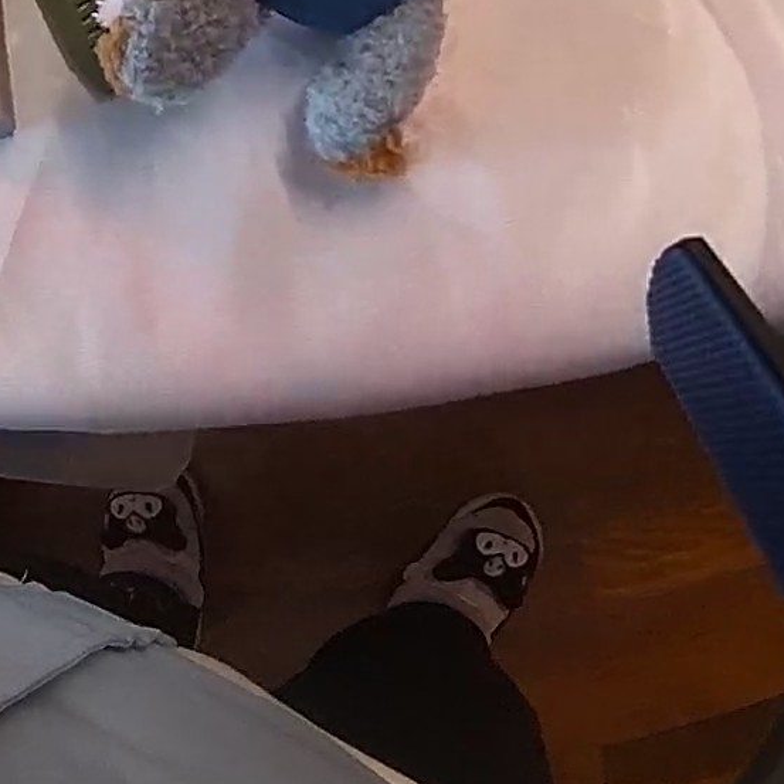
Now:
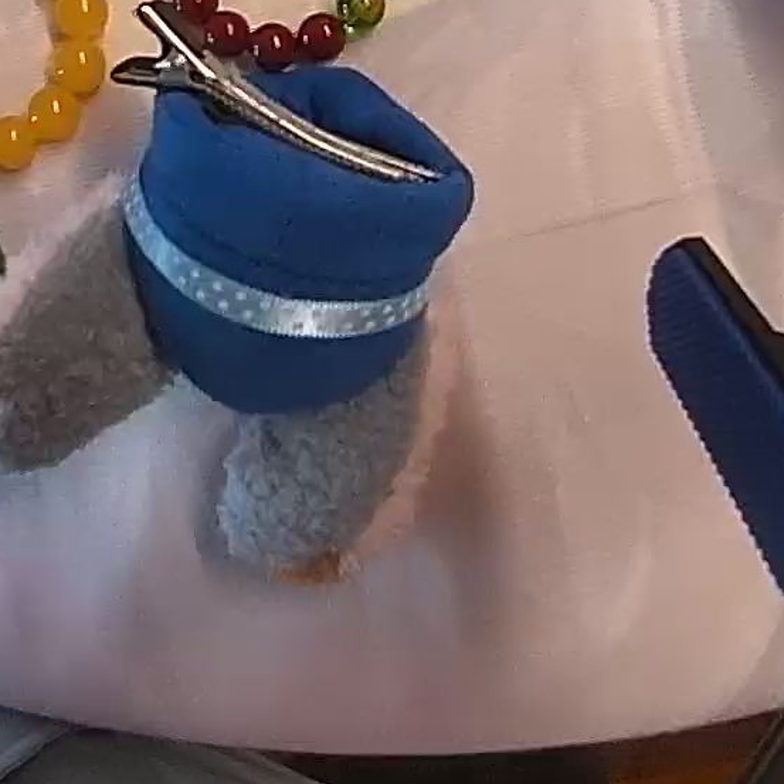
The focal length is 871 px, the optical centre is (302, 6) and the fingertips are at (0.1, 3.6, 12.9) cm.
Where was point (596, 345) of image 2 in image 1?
out of view
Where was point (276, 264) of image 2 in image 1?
out of view
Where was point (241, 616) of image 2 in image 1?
[325, 247]
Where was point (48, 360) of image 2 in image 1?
out of view
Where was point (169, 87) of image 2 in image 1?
out of view
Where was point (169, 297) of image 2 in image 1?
out of view
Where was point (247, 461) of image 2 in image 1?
[322, 83]
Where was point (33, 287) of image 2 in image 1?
out of view
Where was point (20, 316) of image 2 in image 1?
out of view
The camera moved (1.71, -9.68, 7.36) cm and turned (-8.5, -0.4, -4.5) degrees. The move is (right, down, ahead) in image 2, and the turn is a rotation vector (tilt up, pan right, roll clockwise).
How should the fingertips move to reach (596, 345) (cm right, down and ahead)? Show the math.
Match in image 1: out of view, so can't triangulate
Depth by eye ≈ 15.4 cm
Right of the camera ≈ 5.7 cm
Down from the camera ≈ 6.6 cm
Offset = (right, down, depth) − fingertips = (5.7, 6.6, 15.4) − (0.1, 3.6, 12.9) = (5.6, 3.0, 2.5) cm
Between the fingers? no
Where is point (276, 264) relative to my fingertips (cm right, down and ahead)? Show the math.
Match in image 1: out of view, so can't triangulate
Depth by eye ≈ 12.0 cm
Right of the camera ≈ -0.4 cm
Down from the camera ≈ 3.7 cm
Offset = (right, down, depth) − fingertips = (-0.4, 3.7, 12.0) − (0.1, 3.6, 12.9) = (-0.5, 0.1, -0.9) cm
Between the fingers? yes
